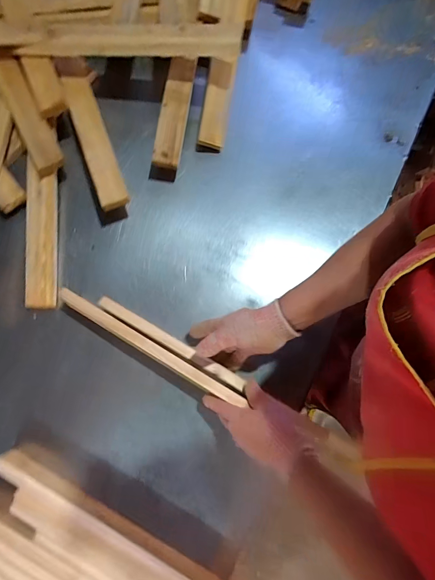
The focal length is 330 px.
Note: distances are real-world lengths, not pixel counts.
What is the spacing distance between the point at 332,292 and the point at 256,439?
22.9 cm

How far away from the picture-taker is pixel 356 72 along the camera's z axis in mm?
749

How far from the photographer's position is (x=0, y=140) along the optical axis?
0.640 meters

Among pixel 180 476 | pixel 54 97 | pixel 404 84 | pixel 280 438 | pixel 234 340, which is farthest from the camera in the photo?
pixel 404 84

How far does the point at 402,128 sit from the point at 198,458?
2.608 feet

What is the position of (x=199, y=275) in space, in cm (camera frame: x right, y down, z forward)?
(-3.6, -2.8, 64.7)

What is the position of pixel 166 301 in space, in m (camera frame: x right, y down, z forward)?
(-0.099, 0.024, 0.641)

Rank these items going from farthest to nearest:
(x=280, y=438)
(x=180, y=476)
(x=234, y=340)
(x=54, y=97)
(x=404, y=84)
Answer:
(x=404, y=84), (x=54, y=97), (x=180, y=476), (x=234, y=340), (x=280, y=438)

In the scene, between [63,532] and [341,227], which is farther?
[341,227]

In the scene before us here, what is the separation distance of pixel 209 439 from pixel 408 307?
427 millimetres

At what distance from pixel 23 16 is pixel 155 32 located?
0.998 ft

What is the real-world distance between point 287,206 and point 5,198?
1.804 ft

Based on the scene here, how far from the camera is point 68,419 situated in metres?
0.582

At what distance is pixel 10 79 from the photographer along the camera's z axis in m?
0.658

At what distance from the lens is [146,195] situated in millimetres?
672

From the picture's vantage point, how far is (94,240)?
0.647 metres

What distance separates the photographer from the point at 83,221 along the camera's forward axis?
65.6cm

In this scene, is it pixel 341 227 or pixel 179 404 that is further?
pixel 341 227

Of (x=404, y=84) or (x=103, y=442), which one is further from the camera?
(x=404, y=84)

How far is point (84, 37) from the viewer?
0.629 metres

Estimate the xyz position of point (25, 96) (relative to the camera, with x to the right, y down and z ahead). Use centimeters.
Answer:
(-37.2, -37.5, 65.0)

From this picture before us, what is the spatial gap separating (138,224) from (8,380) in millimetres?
382

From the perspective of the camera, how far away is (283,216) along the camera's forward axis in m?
0.671
